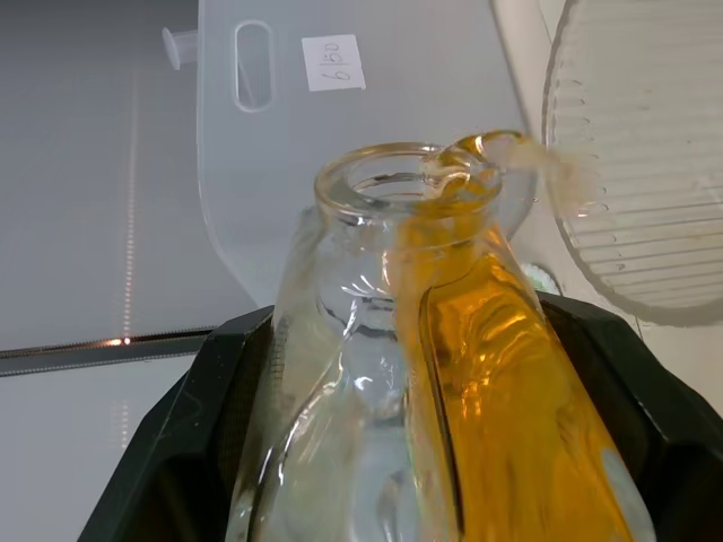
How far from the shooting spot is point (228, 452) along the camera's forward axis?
0.064 m

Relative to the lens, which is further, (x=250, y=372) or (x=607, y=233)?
(x=607, y=233)

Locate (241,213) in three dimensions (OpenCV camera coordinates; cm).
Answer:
(-8.4, -4.0, 31.5)

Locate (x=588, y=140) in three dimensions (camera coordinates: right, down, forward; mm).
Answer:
(124, -71, 241)

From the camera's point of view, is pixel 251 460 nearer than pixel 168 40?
Yes

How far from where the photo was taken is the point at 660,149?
0.622 feet

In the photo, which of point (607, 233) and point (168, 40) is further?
point (168, 40)

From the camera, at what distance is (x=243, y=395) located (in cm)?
6.9

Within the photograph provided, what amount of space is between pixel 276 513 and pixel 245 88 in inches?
12.95

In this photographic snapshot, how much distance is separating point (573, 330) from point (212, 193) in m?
0.283

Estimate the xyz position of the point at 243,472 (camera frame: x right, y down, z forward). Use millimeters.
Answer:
(-17, 30, 66)

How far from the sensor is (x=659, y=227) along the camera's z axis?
0.638 feet

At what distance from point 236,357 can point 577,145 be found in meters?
0.245

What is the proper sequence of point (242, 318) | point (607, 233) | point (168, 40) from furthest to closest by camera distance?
point (168, 40)
point (607, 233)
point (242, 318)

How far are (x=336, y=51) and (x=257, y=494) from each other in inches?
13.52

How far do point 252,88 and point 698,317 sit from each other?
0.310 metres

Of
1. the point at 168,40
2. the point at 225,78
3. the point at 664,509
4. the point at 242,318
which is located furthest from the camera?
the point at 168,40

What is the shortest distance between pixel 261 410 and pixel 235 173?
268 millimetres

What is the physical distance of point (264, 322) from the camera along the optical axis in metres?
0.082

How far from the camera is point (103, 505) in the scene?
0.187ft

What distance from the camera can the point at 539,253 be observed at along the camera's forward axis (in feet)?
1.044

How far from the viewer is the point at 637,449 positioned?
62 mm

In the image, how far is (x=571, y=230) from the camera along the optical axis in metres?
0.267
